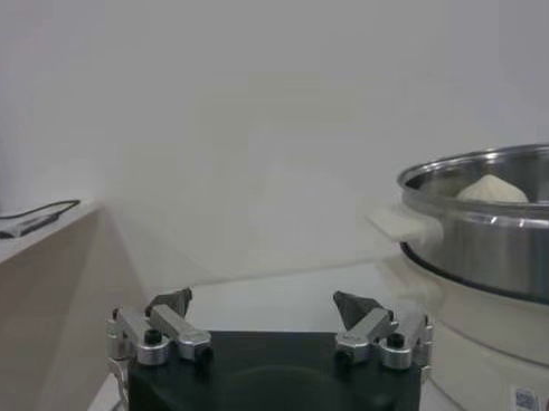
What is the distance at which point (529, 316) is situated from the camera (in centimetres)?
28.2

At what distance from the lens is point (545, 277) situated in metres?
0.27

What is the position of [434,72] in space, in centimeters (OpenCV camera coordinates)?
(27.4, -22.9, 65.6)

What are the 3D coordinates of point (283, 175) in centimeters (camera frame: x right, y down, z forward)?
(1.5, -5.4, 67.9)

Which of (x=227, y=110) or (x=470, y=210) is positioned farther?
(x=227, y=110)

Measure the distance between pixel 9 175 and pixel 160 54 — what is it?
374 mm

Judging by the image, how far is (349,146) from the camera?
67.4 centimetres

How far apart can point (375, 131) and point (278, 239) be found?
10.29 inches

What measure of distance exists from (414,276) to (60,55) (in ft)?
2.20

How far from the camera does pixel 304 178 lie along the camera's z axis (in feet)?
2.23

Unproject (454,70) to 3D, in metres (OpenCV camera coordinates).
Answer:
(0.308, -0.231, 0.657)

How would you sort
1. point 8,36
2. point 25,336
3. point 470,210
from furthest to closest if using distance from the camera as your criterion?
point 25,336 → point 8,36 → point 470,210

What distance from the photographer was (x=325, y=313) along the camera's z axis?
1.840 ft

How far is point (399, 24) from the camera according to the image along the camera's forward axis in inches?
25.18

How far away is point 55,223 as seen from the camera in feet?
1.72

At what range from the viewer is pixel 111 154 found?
66.5cm

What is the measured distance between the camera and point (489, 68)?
660mm

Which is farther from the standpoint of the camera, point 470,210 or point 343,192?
point 343,192

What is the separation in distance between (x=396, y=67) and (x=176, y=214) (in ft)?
1.55

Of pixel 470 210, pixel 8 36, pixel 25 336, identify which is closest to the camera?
pixel 470 210

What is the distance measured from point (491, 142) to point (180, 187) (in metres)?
0.57

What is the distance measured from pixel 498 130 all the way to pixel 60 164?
2.629 ft
